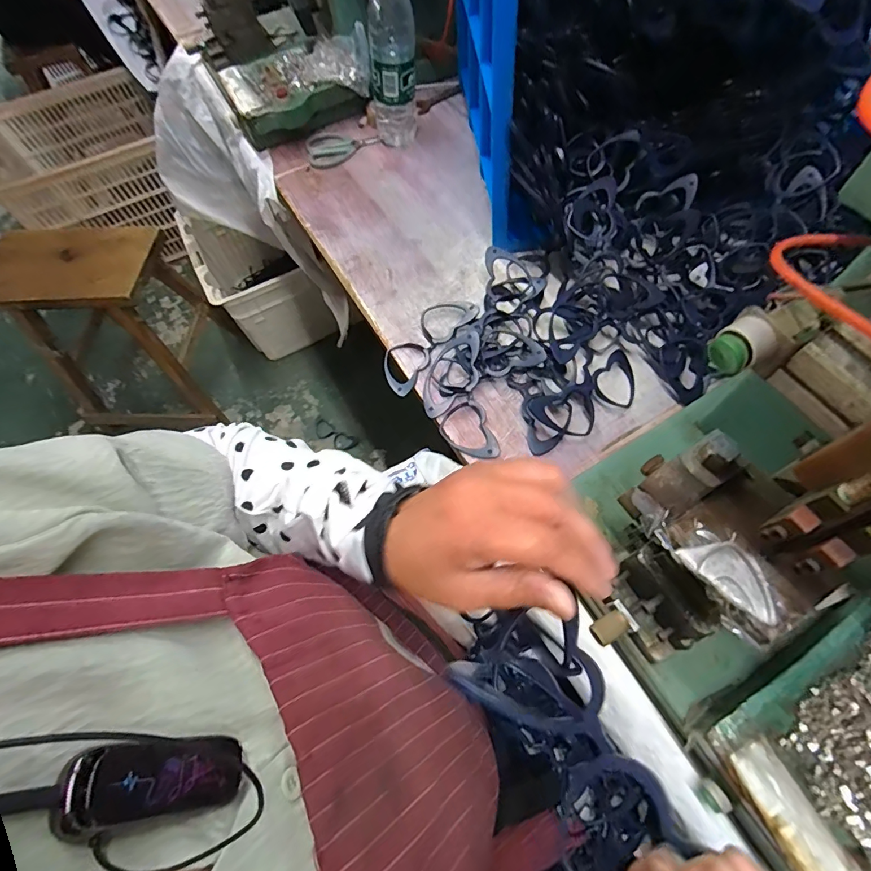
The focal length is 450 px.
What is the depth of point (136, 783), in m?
0.17
